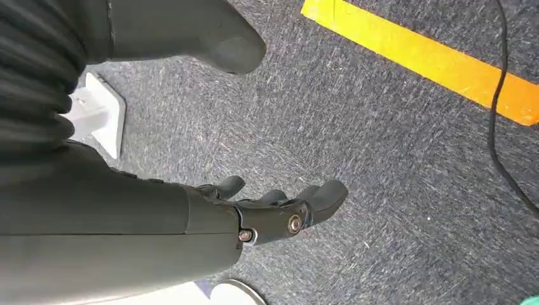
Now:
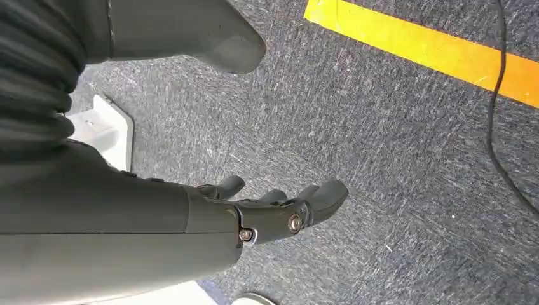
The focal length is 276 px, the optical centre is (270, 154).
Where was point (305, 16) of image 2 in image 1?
[302, 11]
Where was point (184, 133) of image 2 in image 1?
[176, 119]
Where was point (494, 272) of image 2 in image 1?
[461, 273]
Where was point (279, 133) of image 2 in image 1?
[269, 126]
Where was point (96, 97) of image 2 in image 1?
[88, 75]
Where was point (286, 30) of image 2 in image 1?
[282, 24]
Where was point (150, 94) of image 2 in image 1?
[144, 76]
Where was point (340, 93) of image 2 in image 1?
[331, 91]
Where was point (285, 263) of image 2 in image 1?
[267, 252]
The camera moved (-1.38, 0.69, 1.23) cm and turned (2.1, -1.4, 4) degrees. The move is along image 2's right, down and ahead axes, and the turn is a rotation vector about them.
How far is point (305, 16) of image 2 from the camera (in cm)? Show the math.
Same point in image 1: (302, 11)
Lens distortion: small
With the camera's turn undone = (302, 11) rotated by (-2.1, 1.4, -4) degrees = (299, 21)
Parallax in x = 299 − 305 = -6 px, too small to triangulate
Depth ≈ 65.4 cm
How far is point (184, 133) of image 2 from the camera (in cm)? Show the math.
Same point in image 1: (176, 119)
Lens distortion: small
With the camera's turn undone = (176, 119) rotated by (-2.1, 1.4, -4) degrees = (182, 136)
Parallax in y = 136 − 133 = 3 px, too small to triangulate
Depth ≈ 103.5 cm
